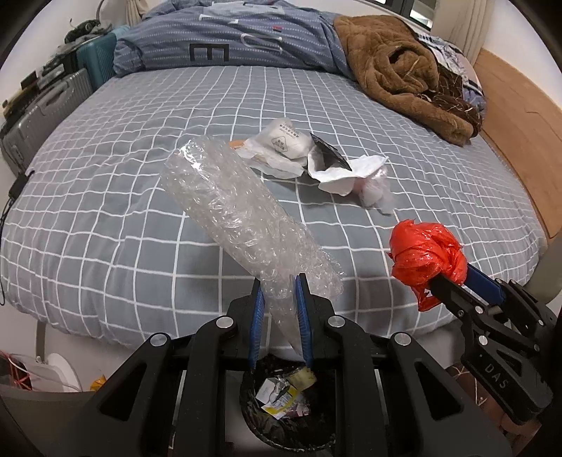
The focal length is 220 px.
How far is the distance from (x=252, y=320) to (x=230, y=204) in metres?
0.05

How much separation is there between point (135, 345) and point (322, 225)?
0.28m

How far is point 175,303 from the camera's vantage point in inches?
7.56

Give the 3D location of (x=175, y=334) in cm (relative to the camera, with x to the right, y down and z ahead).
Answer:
(-11.0, 11.0, 19.2)

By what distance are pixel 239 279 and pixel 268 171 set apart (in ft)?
0.51

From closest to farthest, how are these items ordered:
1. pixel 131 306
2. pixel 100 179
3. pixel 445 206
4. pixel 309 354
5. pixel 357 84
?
pixel 309 354 → pixel 131 306 → pixel 100 179 → pixel 445 206 → pixel 357 84

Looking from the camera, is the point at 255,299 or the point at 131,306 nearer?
the point at 255,299

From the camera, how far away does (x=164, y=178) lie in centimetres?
9.3

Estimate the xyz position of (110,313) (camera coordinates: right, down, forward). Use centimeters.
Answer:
(-19.4, 9.4, 17.9)

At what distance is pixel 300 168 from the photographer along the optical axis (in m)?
0.28

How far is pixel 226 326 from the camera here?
7.3 cm

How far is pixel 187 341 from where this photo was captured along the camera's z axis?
2.74 inches

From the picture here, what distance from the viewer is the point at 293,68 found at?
2.184ft

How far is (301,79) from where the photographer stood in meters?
0.60

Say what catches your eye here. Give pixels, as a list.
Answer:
- black-lined trash bin [251, 418]

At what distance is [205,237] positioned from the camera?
228 millimetres

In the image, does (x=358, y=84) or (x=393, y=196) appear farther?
(x=358, y=84)

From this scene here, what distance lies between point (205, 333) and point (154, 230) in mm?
194
